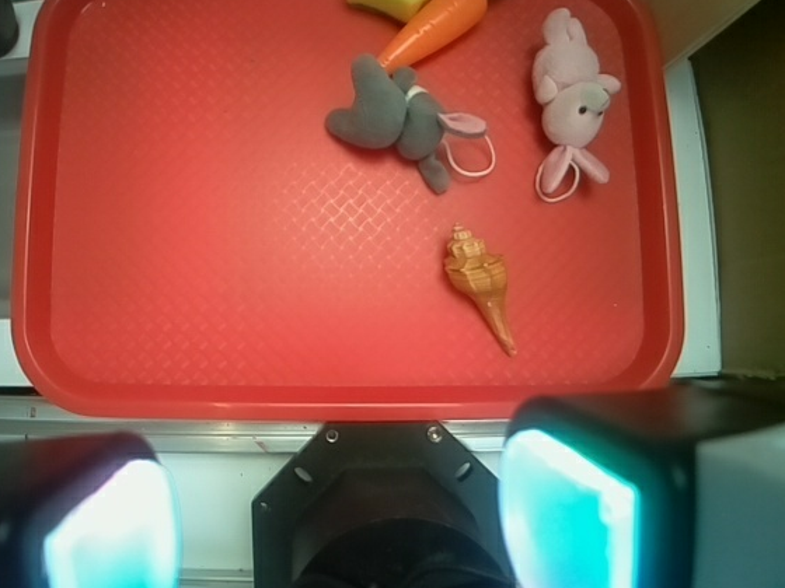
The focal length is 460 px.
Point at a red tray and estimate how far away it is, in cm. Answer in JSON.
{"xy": [194, 325], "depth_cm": 28.5}
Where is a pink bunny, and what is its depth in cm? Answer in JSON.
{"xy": [571, 95], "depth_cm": 26.2}
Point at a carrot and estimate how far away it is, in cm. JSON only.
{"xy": [436, 23], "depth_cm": 27.8}
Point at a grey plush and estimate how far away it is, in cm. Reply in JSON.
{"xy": [391, 116], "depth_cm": 25.8}
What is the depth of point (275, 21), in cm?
29.6
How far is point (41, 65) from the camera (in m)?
0.283
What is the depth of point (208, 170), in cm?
29.0
